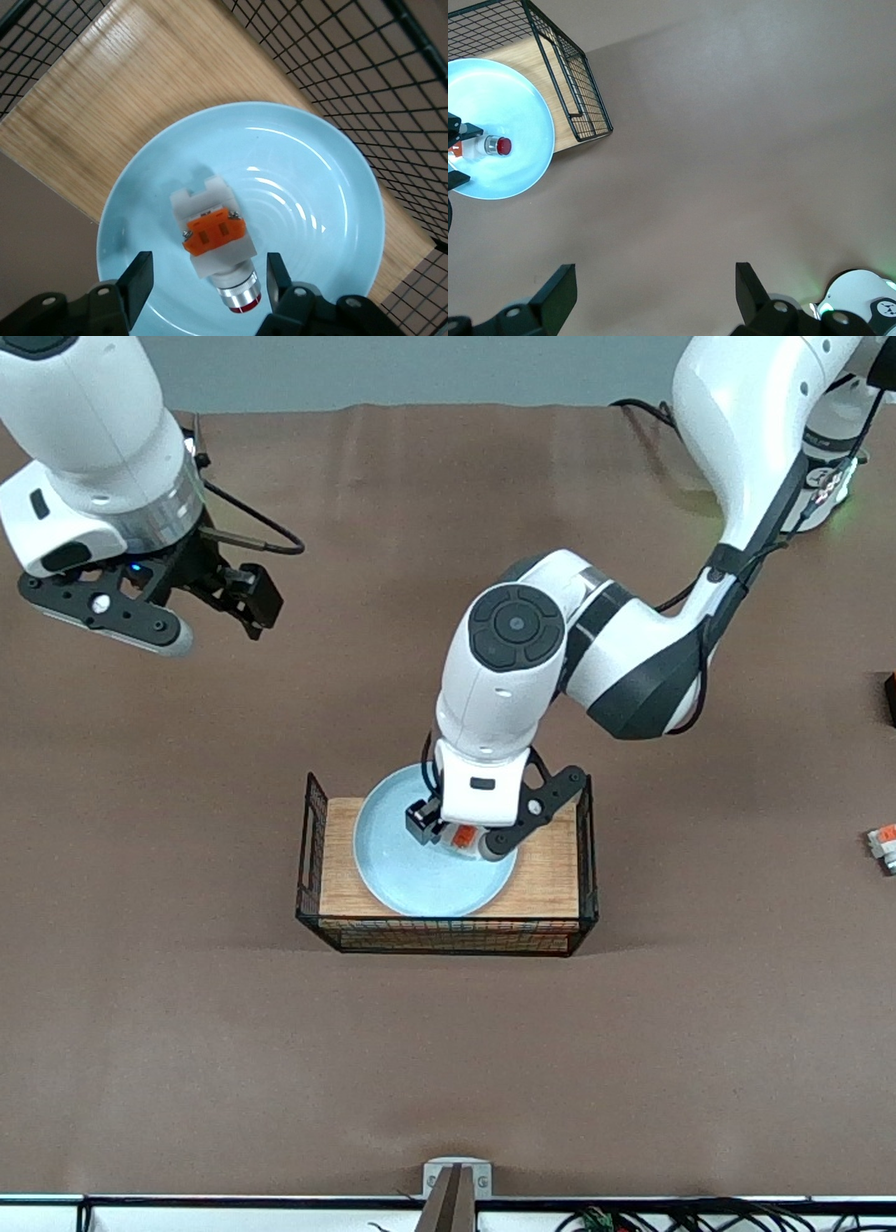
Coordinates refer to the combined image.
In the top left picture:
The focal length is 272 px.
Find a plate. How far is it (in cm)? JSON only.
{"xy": [308, 182], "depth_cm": 18.6}
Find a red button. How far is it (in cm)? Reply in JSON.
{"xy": [246, 307], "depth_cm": 16.6}
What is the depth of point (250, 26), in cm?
16.2
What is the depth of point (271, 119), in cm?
16.7
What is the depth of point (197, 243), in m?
0.151
